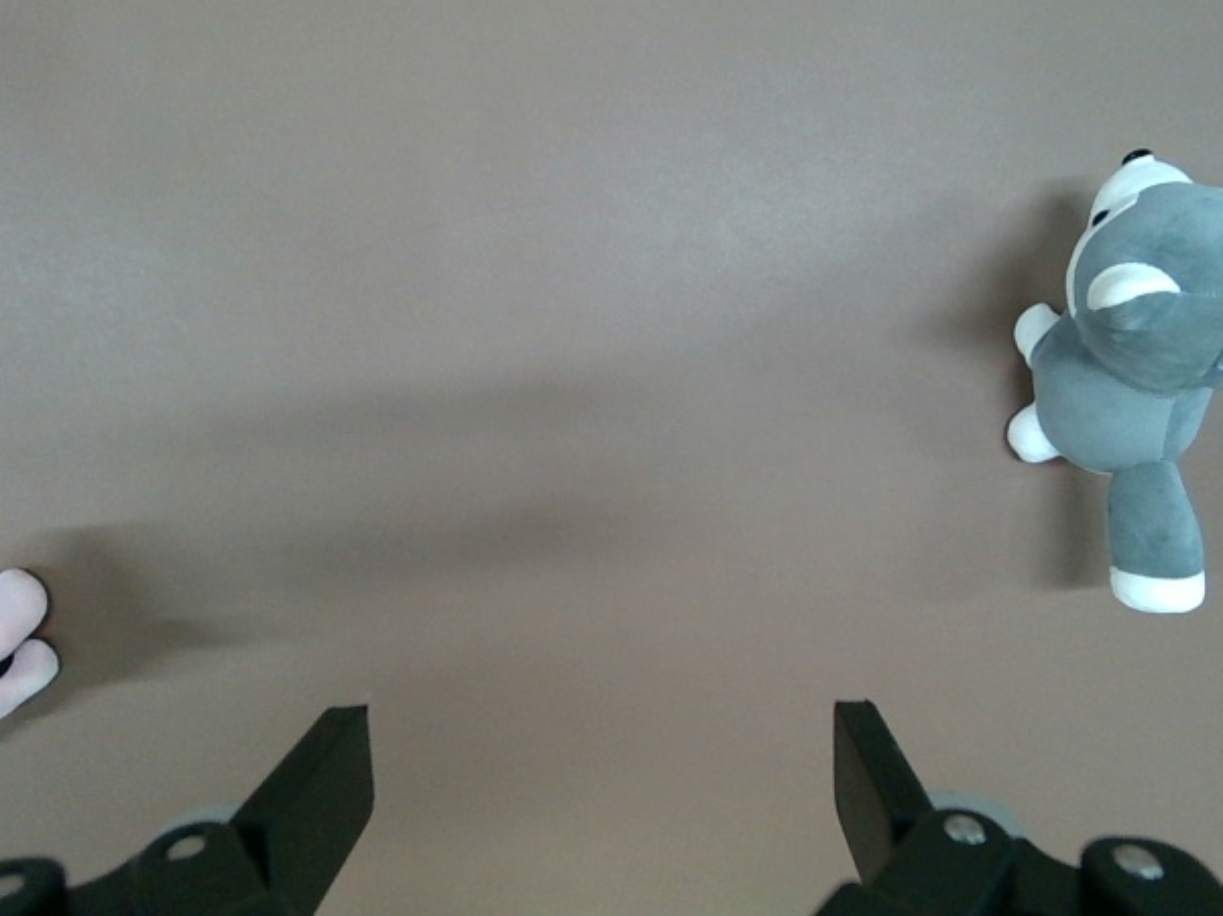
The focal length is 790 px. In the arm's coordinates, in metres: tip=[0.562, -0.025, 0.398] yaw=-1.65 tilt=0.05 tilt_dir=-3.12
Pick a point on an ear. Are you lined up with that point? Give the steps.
Ear: pixel (1132, 294)
Going straight down, the gripper lands at: (632, 424)
Error right in the picture ~ 0.256 m
Error up in the picture ~ 0.089 m
Picture right, in the arm's axes = (cos(yaw), sin(yaw)) = (cos(-1.65), sin(-1.65)) = (-0.079, -0.997)
Picture up, in the arm's axes = (-sin(yaw), cos(yaw)) = (0.997, -0.079)
Move = error right * picture right + error up * picture up = 0.256 * (-0.079, -0.997) + 0.089 * (0.997, -0.079) = (0.069, -0.262) m
Target = tip + move = (0.562, -0.025) + (0.069, -0.262) = (0.631, -0.287) m
Distance to move = sqrt(0.069**2 + (-0.262)**2) = 0.271 m
Lined up (within 0.02 m)? 0.271 >= 0.02, so no
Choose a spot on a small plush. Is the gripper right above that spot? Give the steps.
Small plush: pixel (1183, 273)
Going straight down, the gripper lands at: (632, 424)
Error right in the picture ~ 0.281 m
Error up in the picture ~ 0.099 m
Picture right, in the arm's axes = (cos(yaw), sin(yaw)) = (cos(-1.65), sin(-1.65)) = (-0.079, -0.997)
Picture up, in the arm's axes = (-sin(yaw), cos(yaw)) = (0.997, -0.079)
Move = error right * picture right + error up * picture up = 0.281 * (-0.079, -0.997) + 0.099 * (0.997, -0.079) = (0.077, -0.288) m
Target = tip + move = (0.562, -0.025) + (0.077, -0.288) = (0.639, -0.313) m
Distance to move = sqrt(0.077**2 + (-0.288)**2) = 0.298 m
Lined up (within 0.02 m)? 0.298 >= 0.02, so no
